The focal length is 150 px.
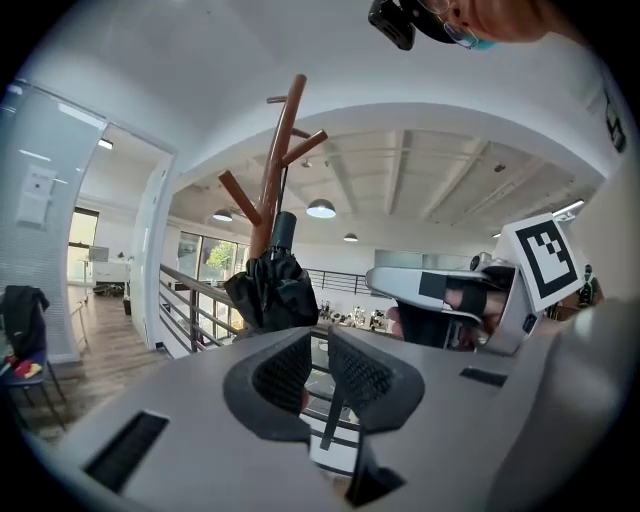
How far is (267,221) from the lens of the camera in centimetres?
22.1

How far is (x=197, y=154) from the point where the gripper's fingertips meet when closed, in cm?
228.4

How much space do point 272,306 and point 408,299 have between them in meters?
0.140

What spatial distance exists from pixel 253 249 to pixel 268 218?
0.172 feet

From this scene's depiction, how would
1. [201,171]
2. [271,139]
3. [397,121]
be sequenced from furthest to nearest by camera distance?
[201,171] > [271,139] > [397,121]

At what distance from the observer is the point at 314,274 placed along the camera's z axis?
6696mm

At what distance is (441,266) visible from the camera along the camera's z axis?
4801mm

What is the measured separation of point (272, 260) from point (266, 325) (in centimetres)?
7.9

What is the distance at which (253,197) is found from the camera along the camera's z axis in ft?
15.006

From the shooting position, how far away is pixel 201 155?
4.170 ft

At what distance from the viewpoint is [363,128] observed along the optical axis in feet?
2.677

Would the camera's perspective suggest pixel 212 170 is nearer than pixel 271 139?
No

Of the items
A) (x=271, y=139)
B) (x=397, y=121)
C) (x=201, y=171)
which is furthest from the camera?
(x=201, y=171)

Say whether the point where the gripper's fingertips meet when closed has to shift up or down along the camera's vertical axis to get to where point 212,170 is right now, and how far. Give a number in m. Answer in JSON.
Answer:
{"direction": "up", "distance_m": 1.007}

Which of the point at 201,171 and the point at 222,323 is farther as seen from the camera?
the point at 201,171

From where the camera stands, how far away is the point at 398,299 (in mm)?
123

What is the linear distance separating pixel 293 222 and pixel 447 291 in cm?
20.4

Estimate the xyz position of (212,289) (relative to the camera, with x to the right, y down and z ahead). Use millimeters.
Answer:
(-816, 273, 1014)

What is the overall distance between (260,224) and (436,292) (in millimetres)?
229

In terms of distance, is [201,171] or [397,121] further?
[201,171]

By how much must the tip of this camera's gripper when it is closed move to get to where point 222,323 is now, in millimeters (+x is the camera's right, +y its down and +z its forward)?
(-705, 453, 828)

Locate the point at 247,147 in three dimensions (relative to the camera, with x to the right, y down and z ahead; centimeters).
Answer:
(-60.9, -92.0, 107.4)

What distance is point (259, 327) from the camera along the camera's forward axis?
0.161 m

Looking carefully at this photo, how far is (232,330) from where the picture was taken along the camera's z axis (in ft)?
2.924

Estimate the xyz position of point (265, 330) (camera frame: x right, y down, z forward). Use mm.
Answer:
(-62, 90, 162)

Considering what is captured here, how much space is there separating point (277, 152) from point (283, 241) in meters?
0.157

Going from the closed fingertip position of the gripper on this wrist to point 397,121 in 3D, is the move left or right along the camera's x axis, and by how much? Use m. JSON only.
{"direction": "right", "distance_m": 0.485}
